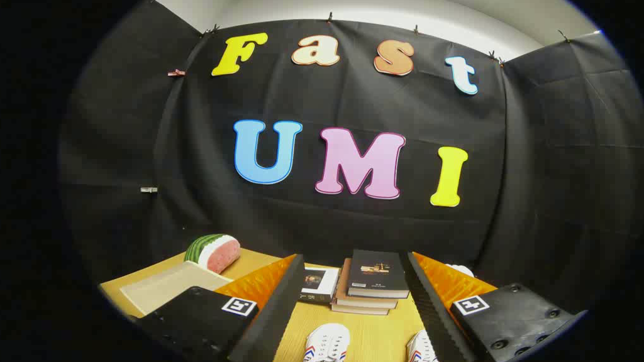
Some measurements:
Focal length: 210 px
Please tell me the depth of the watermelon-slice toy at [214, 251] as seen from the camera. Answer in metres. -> 0.600 m.
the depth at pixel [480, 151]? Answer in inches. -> Close to 30.9 in.
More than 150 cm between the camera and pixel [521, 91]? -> nope
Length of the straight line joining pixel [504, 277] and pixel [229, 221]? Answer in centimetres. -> It comes to 146.5 cm.
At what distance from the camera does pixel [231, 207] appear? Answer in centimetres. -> I'd estimate 95.3 cm.
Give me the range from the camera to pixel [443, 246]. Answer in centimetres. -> Depth: 83.6 cm.
